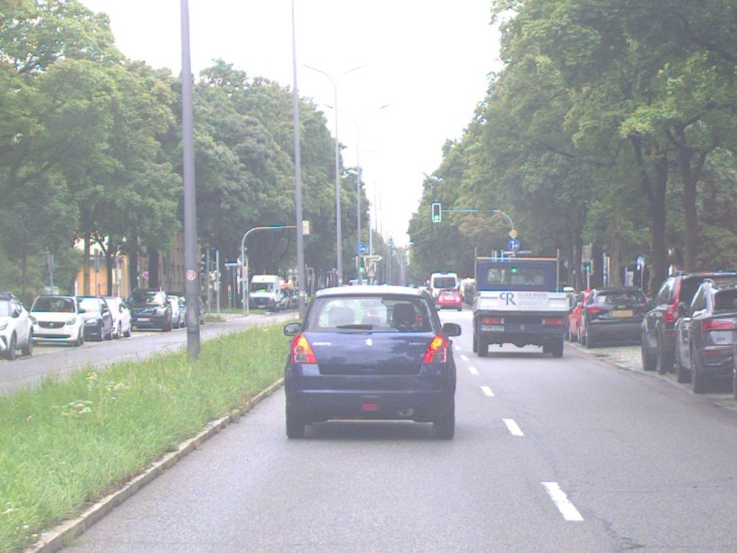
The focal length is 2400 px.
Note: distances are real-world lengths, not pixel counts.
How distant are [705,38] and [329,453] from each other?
18.3 metres

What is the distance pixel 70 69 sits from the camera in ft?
233

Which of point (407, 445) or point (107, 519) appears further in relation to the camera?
point (407, 445)

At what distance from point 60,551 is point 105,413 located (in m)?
4.85

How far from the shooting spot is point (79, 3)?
2924 inches

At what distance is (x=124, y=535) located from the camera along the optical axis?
1449cm

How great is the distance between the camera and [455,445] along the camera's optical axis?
74.3ft

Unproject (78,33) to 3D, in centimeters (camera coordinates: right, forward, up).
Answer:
(-875, 7285, 728)

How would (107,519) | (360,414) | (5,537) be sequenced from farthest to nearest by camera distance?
1. (360,414)
2. (107,519)
3. (5,537)

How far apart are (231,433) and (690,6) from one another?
53.8 ft

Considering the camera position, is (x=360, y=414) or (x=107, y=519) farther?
(x=360, y=414)

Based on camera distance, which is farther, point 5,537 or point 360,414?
point 360,414

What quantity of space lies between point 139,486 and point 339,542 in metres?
3.04

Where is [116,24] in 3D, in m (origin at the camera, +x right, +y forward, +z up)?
(-7.79, 74.68, 7.73)

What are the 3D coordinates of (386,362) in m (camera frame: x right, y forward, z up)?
(0.16, 22.56, -0.80)

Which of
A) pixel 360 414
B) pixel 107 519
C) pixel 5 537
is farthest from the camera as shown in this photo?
pixel 360 414

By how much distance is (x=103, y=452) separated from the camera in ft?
53.4

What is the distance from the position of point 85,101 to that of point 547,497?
56.0m

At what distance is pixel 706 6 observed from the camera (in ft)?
126

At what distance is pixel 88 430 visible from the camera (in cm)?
1830

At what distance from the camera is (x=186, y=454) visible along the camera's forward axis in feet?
65.7

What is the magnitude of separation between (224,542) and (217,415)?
9.25 meters

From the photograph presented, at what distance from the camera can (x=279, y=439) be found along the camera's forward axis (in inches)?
928
